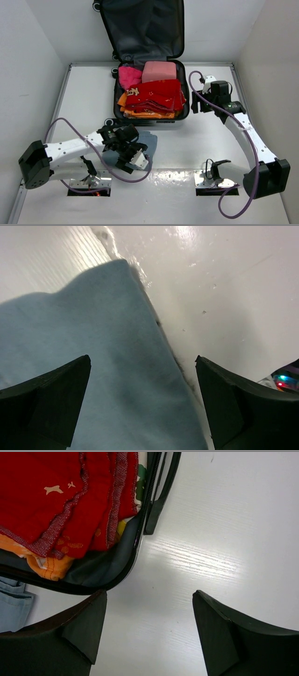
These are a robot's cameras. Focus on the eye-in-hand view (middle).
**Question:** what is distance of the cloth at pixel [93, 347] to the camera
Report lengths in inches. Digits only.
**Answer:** 7.7

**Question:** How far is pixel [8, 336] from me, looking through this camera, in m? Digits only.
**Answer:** 0.183

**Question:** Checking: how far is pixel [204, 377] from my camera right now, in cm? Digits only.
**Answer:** 12.8

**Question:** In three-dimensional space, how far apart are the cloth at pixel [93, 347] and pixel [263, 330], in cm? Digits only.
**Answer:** 19.0

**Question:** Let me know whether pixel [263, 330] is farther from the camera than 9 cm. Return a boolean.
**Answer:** True

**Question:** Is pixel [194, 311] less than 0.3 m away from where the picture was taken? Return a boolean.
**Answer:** True

